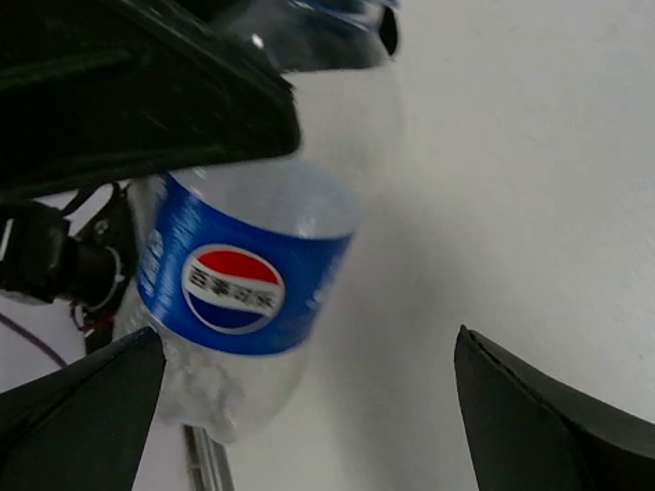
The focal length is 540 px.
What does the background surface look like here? It is a plain, pale grey or off-white surface with soft shadows.
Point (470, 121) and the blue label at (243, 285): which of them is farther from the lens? point (470, 121)
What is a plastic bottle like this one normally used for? Holding a drink
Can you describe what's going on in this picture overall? A clear plastic bottle with a blue band and a round red, white and blue logo sits among dark gripper parts. Some black equipment and a cable are visible on the left. The rest of the view is mostly a plain pale surface.
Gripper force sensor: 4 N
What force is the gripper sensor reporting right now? 4 N
